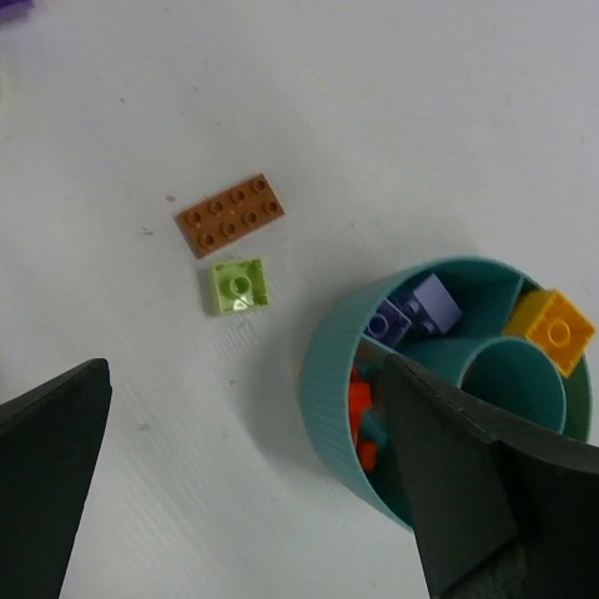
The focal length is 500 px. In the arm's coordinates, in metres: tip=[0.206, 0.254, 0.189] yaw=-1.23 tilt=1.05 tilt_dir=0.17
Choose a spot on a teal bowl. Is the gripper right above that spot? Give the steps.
Teal bowl: at (326, 399)
Where the gripper would land: (184, 374)
Gap right in the image ≈ 0.067 m
Gap up in the image ≈ -0.015 m
Image right, in the arm's axes = (cos(yaw), sin(yaw)) = (cos(-1.23), sin(-1.23)) = (0.334, -0.942)
Image up, in the arm's axes = (-sin(yaw), cos(yaw)) = (0.942, 0.334)
Move = gap right * image right + gap up * image up = 0.067 * (0.334, -0.942) + (-0.015) * (0.942, 0.334) = (0.008, -0.068) m
Target = tip + move = (0.206, 0.254) + (0.008, -0.068) = (0.214, 0.186) m
Distance to move = sqrt(0.008^2 + (-0.068)^2) = 0.068 m
Lined up (within 0.02 m)? 0.068 >= 0.02, so no
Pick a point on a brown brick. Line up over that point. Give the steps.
Brown brick: at (228, 215)
Where the gripper would land: (184, 374)
Gap right in the image ≈ 0.026 m
Gap up in the image ≈ 0.100 m
Image right, in the arm's axes = (cos(yaw), sin(yaw)) = (cos(-1.23), sin(-1.23)) = (0.334, -0.942)
Image up, in the arm's axes = (-sin(yaw), cos(yaw)) = (0.942, 0.334)
Move = gap right * image right + gap up * image up = 0.026 * (0.334, -0.942) + 0.100 * (0.942, 0.334) = (0.103, 0.009) m
Target = tip + move = (0.206, 0.254) + (0.103, 0.009) = (0.309, 0.263) m
Distance to move = sqrt(0.103^2 + 0.009^2) = 0.103 m
Already lined up (within 0.02 m)? 0.103 >= 0.02, so no
